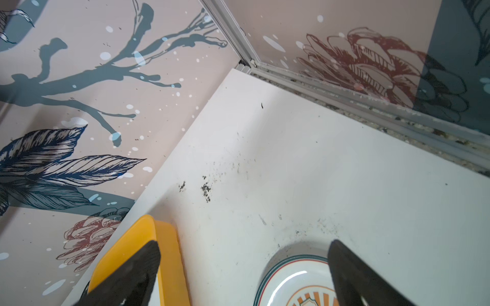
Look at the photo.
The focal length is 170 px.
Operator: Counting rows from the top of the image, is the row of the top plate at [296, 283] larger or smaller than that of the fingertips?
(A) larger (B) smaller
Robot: A
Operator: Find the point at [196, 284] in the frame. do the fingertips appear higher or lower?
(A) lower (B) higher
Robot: B
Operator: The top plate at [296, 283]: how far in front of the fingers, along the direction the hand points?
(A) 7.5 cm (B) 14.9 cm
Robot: A
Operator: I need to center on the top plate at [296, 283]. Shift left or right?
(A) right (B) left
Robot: A
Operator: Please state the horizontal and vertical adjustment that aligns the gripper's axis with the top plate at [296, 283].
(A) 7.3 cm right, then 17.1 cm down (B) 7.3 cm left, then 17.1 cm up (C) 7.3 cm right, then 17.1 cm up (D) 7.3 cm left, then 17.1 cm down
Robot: A
